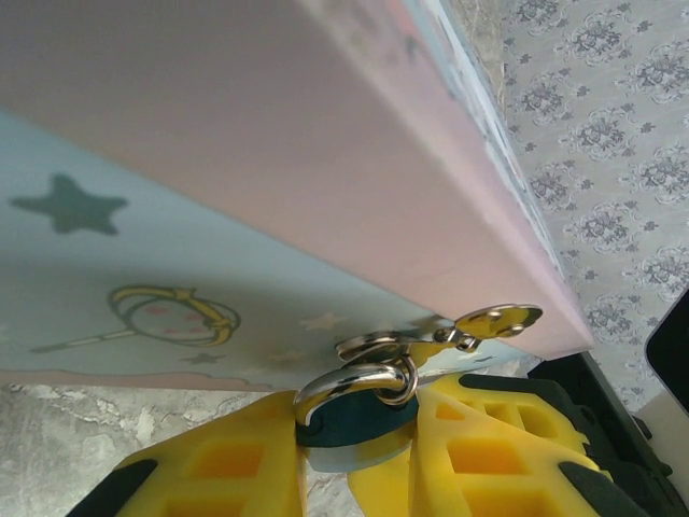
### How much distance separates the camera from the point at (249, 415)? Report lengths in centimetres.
7.9 cm

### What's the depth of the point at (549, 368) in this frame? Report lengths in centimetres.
16.4 cm

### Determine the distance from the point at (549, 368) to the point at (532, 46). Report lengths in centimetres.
52.9 cm

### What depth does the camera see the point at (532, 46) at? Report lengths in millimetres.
551 mm

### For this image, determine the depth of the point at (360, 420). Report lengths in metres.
0.078 m

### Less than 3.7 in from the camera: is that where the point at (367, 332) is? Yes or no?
yes

